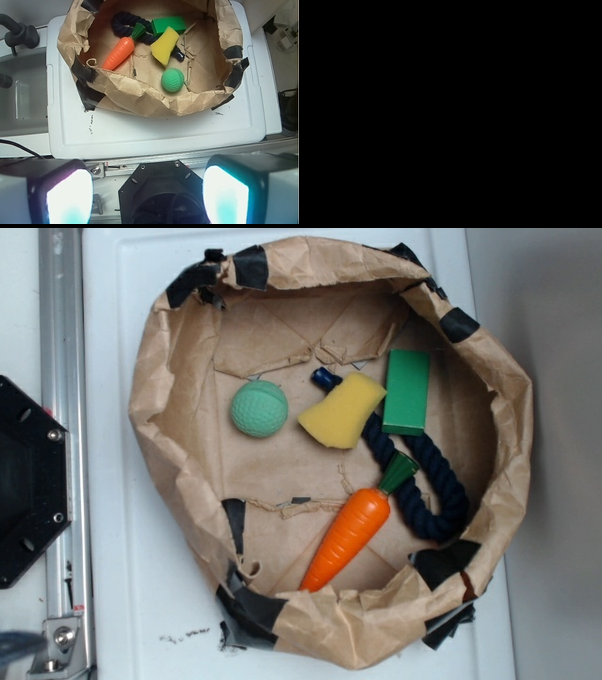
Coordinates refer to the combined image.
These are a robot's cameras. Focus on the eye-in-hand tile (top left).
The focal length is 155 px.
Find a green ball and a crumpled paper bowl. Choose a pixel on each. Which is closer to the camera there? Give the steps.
Green ball: at (173, 80), depth ~ 26.3 cm
Crumpled paper bowl: at (131, 90), depth ~ 18.6 cm
Comparison: 18.6 < 26.3
Answer: crumpled paper bowl
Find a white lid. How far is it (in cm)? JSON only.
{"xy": [154, 133], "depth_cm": 28.0}
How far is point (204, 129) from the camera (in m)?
0.281
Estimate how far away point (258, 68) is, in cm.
28.7
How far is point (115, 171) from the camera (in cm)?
28.0
